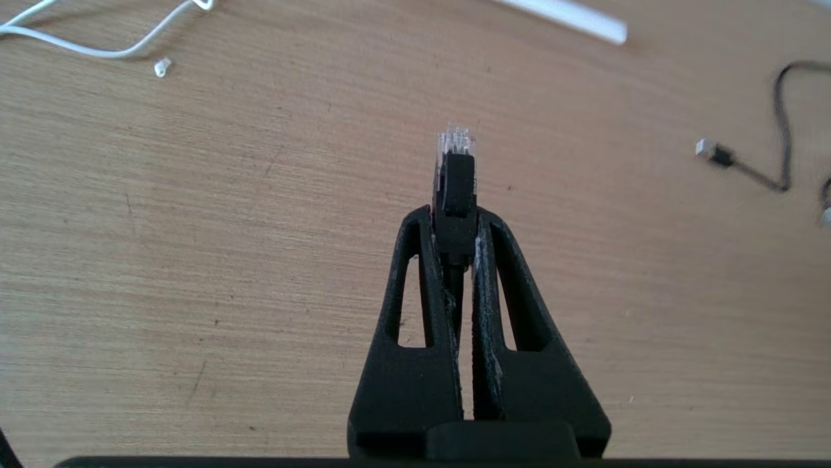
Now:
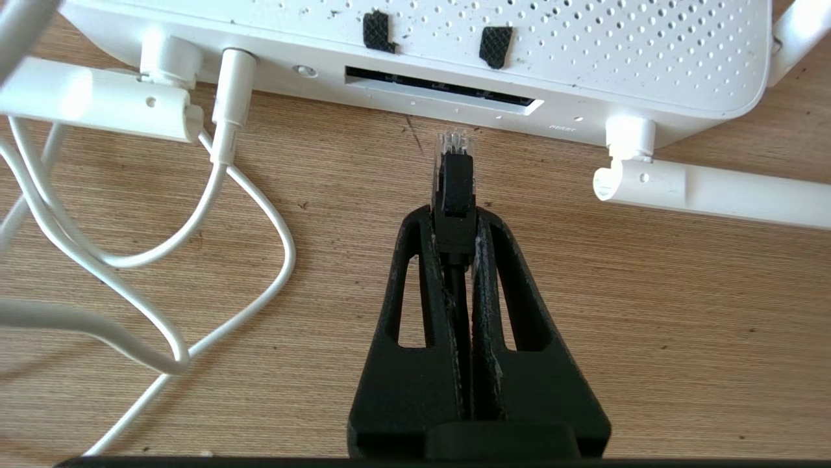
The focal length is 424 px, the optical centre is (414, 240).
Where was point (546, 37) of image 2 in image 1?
out of view
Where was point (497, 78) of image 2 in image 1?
out of view
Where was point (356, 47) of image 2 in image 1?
out of view
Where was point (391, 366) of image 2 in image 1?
on the gripper
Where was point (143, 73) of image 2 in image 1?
out of view
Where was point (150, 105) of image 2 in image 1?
out of view
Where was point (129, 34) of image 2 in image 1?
out of view
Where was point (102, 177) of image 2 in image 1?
out of view
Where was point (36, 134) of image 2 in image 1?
out of view
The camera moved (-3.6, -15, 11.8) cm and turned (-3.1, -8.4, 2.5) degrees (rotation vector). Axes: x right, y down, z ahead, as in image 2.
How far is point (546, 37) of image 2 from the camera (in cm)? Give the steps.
Same point in image 1: out of view, so can't triangulate
Depth ≈ 11.1 cm
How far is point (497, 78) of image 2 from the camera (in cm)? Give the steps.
Same point in image 1: out of view, so can't triangulate
Depth ≈ 11.1 cm
